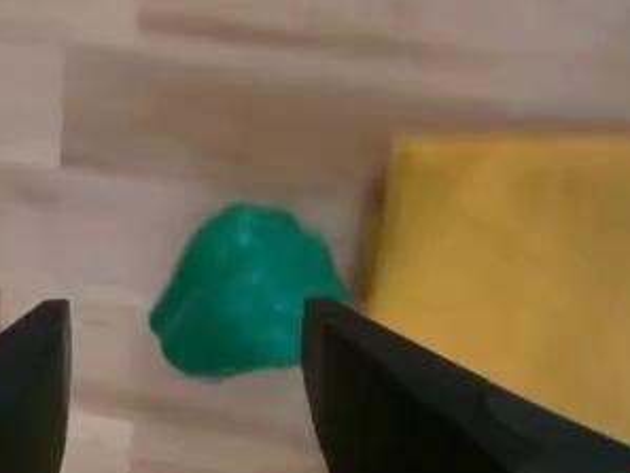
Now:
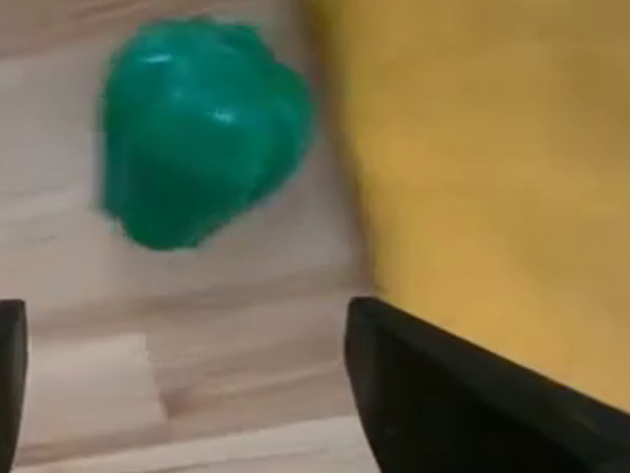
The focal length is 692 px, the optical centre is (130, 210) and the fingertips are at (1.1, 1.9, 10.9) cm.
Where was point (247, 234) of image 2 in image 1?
[250, 379]
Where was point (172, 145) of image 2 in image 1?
[234, 309]
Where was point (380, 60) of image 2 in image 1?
[410, 292]
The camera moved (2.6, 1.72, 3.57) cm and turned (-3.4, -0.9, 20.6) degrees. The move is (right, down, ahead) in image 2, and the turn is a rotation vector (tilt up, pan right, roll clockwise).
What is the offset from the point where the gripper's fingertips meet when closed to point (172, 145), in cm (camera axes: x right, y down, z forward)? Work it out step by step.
Same point in image 1: (234, 309)
Lens distortion: small
Without the rotation = (234, 309) rotated by (3.4, 0.9, -20.6) degrees = (265, 224)
Disparity in x = 265 - 172 = 93 px
Pixels from centre = 265 - 130 = 135 px
Depth = (focal length * move right - pixels from centre * move ahead) / disparity = (692 * 2.6 - 135 * 3.57) / 93 = (1799.2 - 481.95) / 93 = 1317.25 / 93 = 14.2 cm
Right of the camera = (x - centre x) * depth / focal length = (172 - 130) * 14.2 / 692 = 0.9 cm
Down from the camera = (y - centre y) * depth / focal length = (145 - 210) * 14.2 / 692 = -1.3 cm
Offset = (right, down, depth) - fingertips = (0.9, -1.3, 14.2) - (1.1, 1.9, 10.9) = (-0.2, -3.2, 3.3) cm
Would closing now pinch that exact spot? no
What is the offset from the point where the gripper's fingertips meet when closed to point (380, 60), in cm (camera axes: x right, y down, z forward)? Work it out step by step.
Same point in image 1: (410, 292)
Lens distortion: small
Without the rotation = (410, 292) rotated by (3.4, 0.9, -20.6) degrees = (426, 146)
Disparity in y = 146 - 60 = 86 px
Pixels from centre = 146 - 210 = -64 px
Depth = (focal length * move down - pixels from centre * move ahead) / disparity = (692 * 1.72 - (-64) * 3.57) / 86 = (1190.24 - (-228.48)) / 86 = 1418.72 / 86 = 16.5 cm
Right of the camera = (x - centre x) * depth / focal length = (380 - 130) * 16.5 / 692 = 6.0 cm
Down from the camera = (y - centre y) * depth / focal length = (60 - 210) * 16.5 / 692 = -3.6 cm
Offset = (right, down, depth) - fingertips = (6.0, -3.6, 16.5) - (1.1, 1.9, 10.9) = (4.9, -5.5, 5.6) cm
Would closing now pinch that exact spot? no
